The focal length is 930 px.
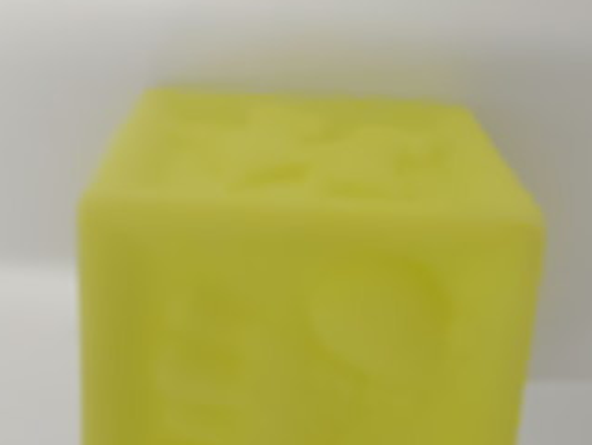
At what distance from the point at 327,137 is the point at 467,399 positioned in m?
0.040

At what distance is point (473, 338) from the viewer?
0.112m

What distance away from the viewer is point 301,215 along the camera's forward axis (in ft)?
0.343

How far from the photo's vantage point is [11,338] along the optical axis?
6.49 inches

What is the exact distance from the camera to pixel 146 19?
0.147m

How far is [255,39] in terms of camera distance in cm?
14.8

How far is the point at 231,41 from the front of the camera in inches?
5.82

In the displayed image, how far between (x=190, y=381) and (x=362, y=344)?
21mm

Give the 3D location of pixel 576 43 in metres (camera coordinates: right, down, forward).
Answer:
(0.044, -0.028, 0.148)

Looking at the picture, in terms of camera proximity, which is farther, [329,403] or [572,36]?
[572,36]

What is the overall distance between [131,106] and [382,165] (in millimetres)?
50

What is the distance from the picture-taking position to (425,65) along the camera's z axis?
0.488 feet

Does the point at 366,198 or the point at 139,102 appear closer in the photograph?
the point at 366,198

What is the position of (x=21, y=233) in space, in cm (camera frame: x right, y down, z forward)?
(-4.7, 0.2, 15.9)

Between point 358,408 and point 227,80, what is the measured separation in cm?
6.1

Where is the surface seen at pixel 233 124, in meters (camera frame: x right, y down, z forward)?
(-0.009, -0.014, 0.133)

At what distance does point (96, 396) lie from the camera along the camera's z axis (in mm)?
112

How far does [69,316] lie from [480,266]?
0.273 feet

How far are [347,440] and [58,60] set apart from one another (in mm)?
77

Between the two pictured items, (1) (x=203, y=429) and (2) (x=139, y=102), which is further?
(2) (x=139, y=102)

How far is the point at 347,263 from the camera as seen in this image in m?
0.107
